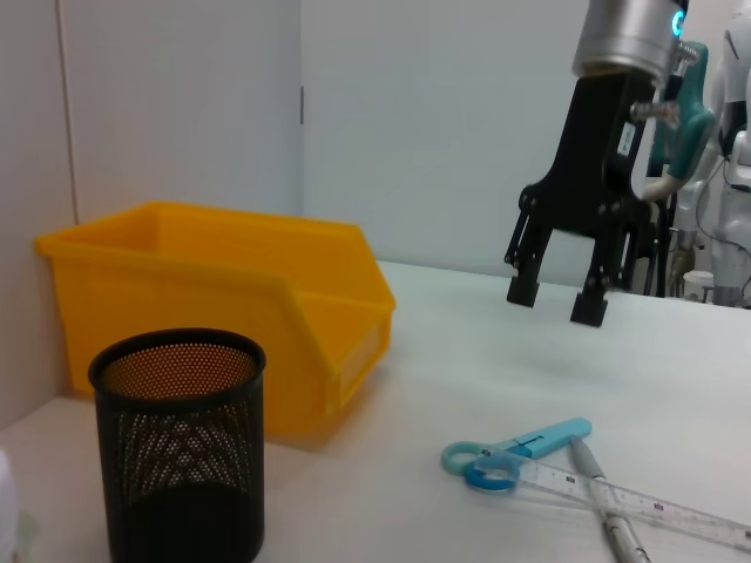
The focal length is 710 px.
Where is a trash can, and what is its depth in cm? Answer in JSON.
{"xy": [207, 401], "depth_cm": 31.8}
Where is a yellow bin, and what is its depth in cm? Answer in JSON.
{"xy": [296, 311], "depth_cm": 43.8}
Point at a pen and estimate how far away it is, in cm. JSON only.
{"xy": [627, 545], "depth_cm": 37.7}
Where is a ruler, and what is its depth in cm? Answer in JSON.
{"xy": [530, 474], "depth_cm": 44.5}
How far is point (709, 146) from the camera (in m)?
2.070
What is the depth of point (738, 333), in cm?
70.2
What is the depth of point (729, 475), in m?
0.461
